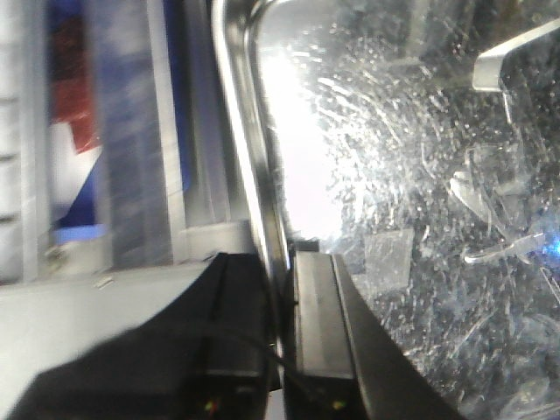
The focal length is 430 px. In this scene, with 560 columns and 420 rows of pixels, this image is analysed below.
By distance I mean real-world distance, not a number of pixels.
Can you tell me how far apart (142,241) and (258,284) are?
0.147m

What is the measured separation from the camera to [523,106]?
0.186 meters

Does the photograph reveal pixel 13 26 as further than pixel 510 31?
Yes

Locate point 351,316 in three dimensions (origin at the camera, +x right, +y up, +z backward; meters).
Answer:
(0.017, -0.026, -0.089)

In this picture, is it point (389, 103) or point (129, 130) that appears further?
point (129, 130)

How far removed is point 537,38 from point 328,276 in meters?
0.152

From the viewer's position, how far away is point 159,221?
23.6 centimetres

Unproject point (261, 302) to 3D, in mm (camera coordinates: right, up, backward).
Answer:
(-2, -25, -96)

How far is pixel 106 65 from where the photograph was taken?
24.9 centimetres

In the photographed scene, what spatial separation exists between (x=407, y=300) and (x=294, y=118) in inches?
3.93

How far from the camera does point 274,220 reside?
4.87 inches

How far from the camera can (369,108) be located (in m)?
0.177

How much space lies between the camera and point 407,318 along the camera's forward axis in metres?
0.200

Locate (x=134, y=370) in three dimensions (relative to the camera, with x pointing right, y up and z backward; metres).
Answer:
(-0.019, -0.025, -0.061)

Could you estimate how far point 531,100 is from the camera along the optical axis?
0.187 metres

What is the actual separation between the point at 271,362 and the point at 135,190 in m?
0.179

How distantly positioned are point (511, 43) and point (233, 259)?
0.494ft

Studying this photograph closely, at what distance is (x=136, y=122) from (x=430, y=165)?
0.159 meters

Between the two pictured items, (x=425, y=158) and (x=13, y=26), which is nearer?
(x=425, y=158)

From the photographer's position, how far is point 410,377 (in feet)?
0.231

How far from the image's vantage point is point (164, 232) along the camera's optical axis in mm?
235
